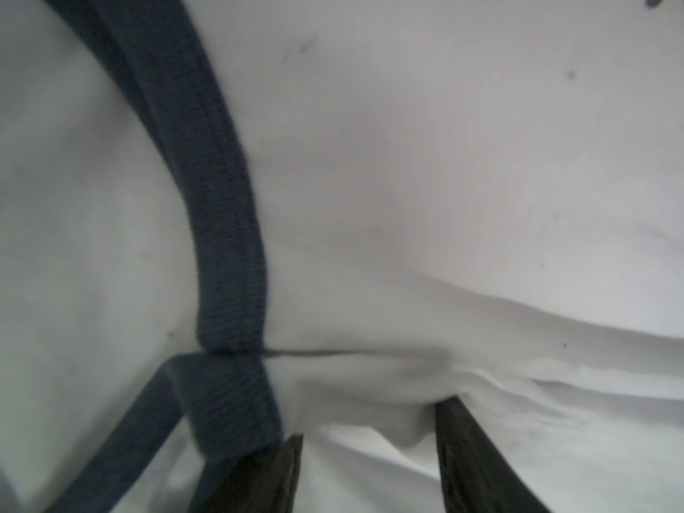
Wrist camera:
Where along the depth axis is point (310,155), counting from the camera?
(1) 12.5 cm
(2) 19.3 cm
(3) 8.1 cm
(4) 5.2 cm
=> (3)
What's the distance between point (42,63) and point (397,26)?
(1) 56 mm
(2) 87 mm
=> (2)
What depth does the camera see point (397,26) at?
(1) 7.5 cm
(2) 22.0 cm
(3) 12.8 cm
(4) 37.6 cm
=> (1)
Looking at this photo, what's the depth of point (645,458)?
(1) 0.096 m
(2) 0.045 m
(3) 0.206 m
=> (1)
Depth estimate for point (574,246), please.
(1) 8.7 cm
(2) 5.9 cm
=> (1)
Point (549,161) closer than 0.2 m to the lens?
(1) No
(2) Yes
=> (2)
